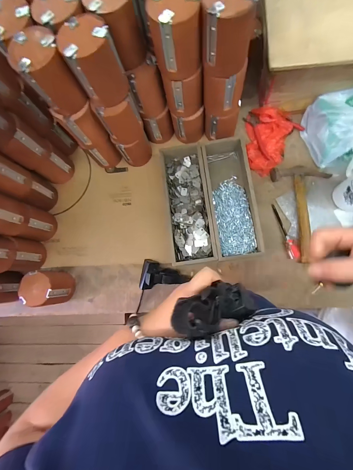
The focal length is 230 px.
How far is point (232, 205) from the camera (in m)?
0.523
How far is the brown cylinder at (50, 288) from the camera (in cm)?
56.2
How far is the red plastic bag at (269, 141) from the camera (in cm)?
59.4
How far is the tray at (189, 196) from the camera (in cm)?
56.5
